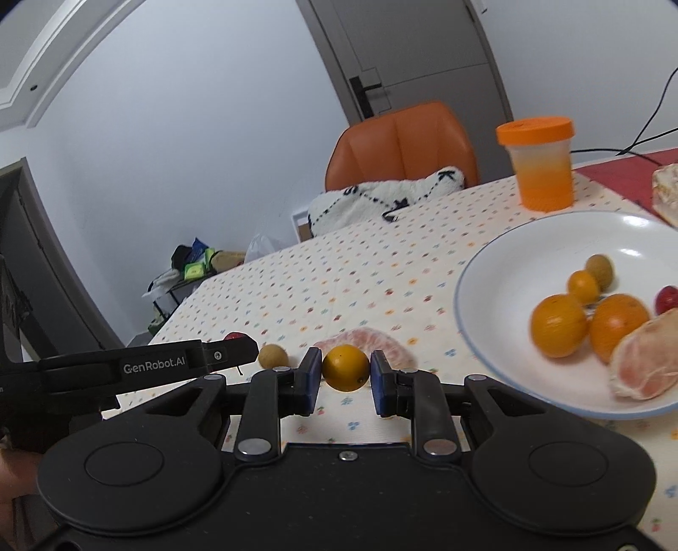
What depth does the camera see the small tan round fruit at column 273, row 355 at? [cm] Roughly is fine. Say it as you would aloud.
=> Twenty-five centimetres
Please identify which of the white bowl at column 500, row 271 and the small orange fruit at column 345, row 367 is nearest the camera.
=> The small orange fruit
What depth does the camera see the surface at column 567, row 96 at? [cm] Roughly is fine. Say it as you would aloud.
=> Eighty-two centimetres
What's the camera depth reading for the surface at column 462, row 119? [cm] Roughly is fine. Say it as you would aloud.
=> One hundred forty-two centimetres
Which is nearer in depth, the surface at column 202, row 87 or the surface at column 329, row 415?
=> The surface at column 329, row 415
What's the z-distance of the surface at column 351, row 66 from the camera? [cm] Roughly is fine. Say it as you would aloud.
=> One hundred thirty-three centimetres
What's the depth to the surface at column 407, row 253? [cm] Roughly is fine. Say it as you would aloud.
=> Thirty-six centimetres
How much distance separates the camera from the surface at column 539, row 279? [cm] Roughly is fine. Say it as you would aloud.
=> Twenty-two centimetres
